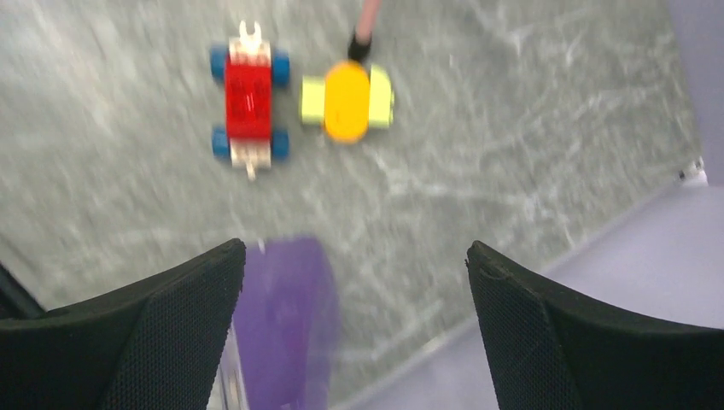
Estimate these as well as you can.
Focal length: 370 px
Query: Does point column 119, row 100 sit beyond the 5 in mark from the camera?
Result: Yes
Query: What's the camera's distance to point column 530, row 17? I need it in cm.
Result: 38.2
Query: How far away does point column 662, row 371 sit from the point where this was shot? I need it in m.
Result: 0.051
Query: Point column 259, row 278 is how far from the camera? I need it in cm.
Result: 35.7
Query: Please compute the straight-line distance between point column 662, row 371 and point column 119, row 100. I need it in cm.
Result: 36.9
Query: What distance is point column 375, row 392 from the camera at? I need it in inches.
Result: 16.3
